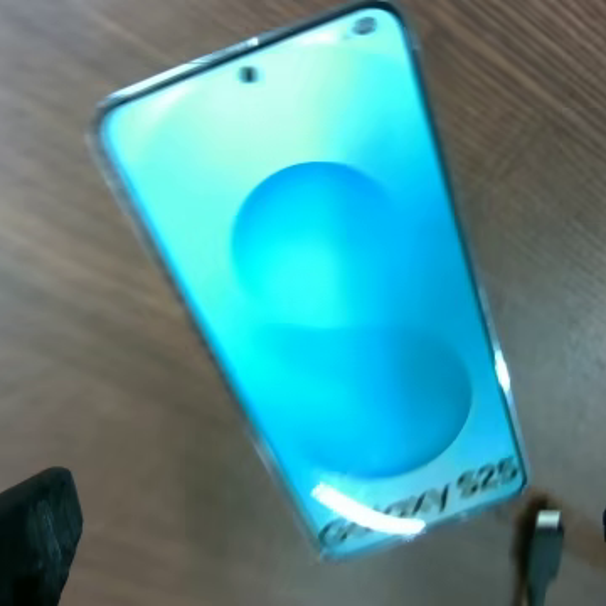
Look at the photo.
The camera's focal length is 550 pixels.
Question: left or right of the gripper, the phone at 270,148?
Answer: Pretty sure it's left.

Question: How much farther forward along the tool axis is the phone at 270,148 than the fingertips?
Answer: Estimated 4.9 cm.

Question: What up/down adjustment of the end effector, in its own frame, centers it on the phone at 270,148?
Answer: The gripper should go 5.1 cm up.

